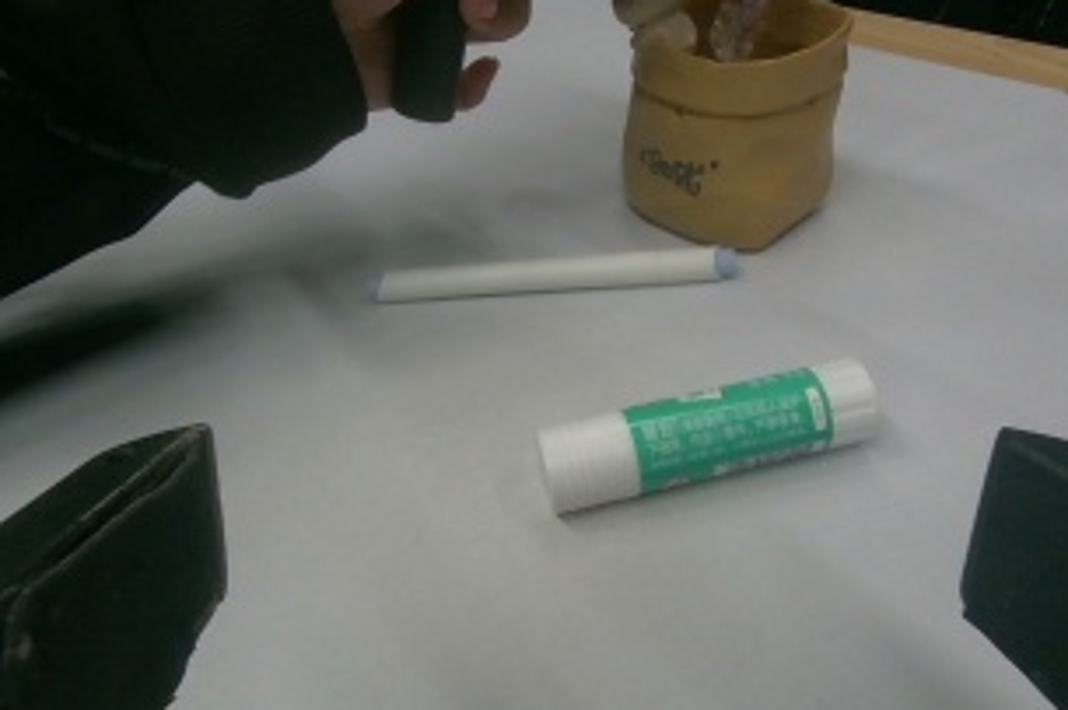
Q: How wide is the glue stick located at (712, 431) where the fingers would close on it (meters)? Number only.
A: 0.024
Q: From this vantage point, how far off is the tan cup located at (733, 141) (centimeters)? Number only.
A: 27.3
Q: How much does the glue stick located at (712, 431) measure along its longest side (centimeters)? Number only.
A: 9.5
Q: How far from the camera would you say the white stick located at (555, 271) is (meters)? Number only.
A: 0.298
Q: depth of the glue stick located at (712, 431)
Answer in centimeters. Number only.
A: 21.1
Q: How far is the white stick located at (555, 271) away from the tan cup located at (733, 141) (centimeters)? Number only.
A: 8.0
